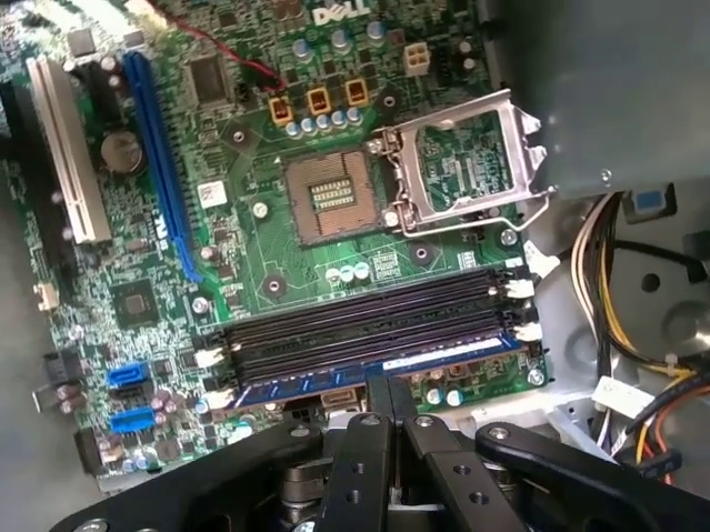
The real-world distance between the spot at pixel (321, 379) and the spot at pixel (18, 137) is approximately 19 centimeters.
The spot at pixel (277, 29) is at a depth of 21 centimeters.
From the look of it, the spot at pixel (345, 264) is 22 centimeters from the camera.
The picture puts the spot at pixel (76, 285) at a depth of 22 centimeters.
